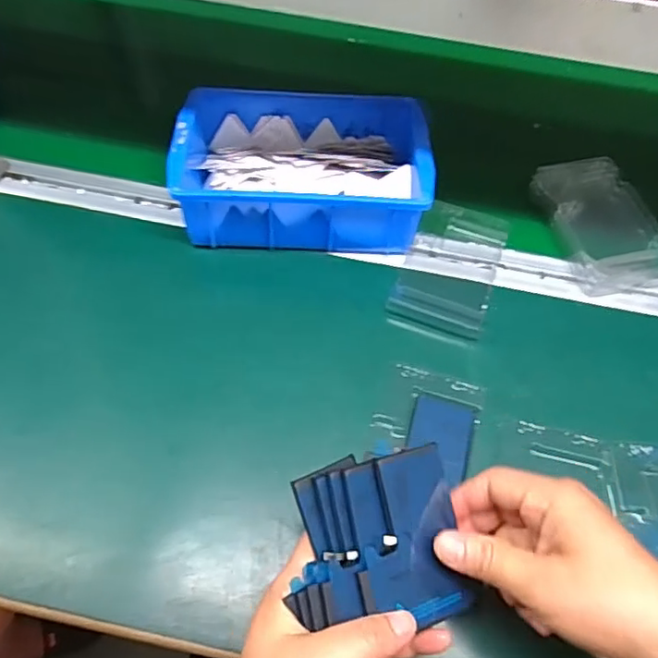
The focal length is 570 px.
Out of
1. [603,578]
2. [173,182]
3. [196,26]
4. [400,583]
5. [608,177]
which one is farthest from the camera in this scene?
[196,26]

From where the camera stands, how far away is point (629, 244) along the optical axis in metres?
0.495

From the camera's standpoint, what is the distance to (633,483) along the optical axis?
38.4cm

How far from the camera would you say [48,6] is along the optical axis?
648 mm

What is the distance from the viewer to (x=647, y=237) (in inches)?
19.38

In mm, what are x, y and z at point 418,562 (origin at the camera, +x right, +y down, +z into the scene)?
(48, 124, 306)

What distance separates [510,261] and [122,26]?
0.559 metres

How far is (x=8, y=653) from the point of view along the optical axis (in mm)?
855

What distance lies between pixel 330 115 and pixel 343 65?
0.298m

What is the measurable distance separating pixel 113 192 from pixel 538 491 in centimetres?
42.7

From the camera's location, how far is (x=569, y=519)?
28.0 cm

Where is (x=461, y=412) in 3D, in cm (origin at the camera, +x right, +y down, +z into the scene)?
(9.3, 5.9, 40.2)

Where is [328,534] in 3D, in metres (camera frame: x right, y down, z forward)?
(0.000, 0.108, 0.301)

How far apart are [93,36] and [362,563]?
0.692m

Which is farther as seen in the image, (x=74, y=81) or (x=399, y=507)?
(x=74, y=81)

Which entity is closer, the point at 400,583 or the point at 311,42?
the point at 400,583

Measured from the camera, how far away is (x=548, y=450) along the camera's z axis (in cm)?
39.1

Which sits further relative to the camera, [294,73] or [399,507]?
[294,73]

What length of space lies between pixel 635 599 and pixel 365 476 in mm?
134

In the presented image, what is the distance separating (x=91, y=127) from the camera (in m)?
0.750

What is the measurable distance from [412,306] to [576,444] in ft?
0.494

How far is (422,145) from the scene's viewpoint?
46.7 centimetres

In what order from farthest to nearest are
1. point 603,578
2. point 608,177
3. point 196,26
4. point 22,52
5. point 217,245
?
1. point 196,26
2. point 22,52
3. point 608,177
4. point 217,245
5. point 603,578
